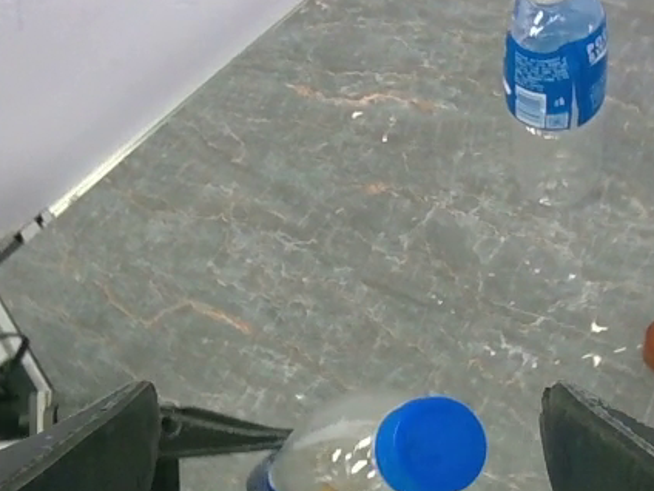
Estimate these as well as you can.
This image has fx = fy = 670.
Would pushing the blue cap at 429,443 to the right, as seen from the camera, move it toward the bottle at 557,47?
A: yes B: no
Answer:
A
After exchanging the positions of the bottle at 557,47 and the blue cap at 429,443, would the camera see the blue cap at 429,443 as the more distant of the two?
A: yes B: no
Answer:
A
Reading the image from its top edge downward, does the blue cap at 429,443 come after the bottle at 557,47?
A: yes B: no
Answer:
A
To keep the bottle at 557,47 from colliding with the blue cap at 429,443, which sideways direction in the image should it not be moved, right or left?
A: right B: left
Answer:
B
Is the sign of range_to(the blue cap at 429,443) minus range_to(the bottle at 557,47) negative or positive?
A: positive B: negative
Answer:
B
